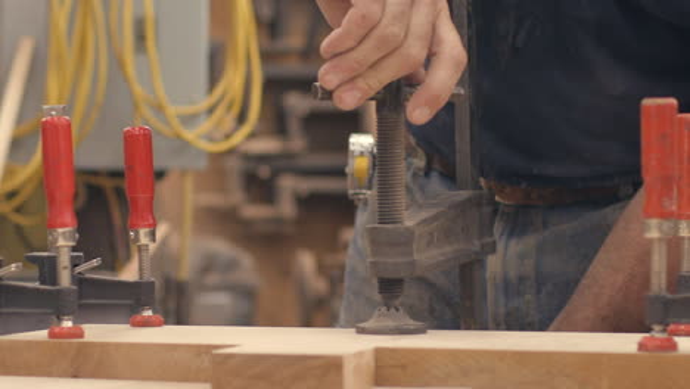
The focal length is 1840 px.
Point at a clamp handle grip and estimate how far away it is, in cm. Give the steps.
Pixel: (58, 168)
Endpoints: (55, 106), (62, 227)
Size in the image = √((62 - 55)² + (227 - 106)²) = 121 px
Physical size ≈ 11.4 cm
Distance from the camera = focal length × physical size / size in the image = 1840 × 11.4 / 121 = 173.4 cm
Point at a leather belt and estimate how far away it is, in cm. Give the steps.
Pixel: (558, 193)
Endpoints: (482, 186), (634, 193)
Size in the image = √((634 - 482)² + (193 - 186)²) = 152 px
Physical size ≈ 18.3 cm
Distance from the camera = focal length × physical size / size in the image = 1840 × 18.3 / 152 = 221.5 cm
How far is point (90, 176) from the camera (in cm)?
285.7
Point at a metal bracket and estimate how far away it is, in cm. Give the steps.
Pixel: (434, 236)
Endpoints: (369, 261), (493, 212)
Size in the image = √((493 - 369)² + (261 - 212)²) = 133 px
Physical size ≈ 12.6 cm
Distance from the camera = focal length × physical size / size in the image = 1840 × 12.6 / 133 = 174.3 cm
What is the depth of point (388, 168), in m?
1.703
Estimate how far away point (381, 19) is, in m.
1.666
